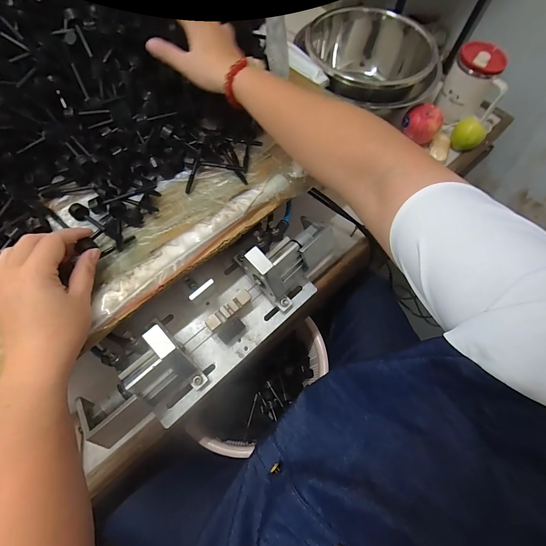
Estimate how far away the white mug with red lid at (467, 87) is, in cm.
57.4
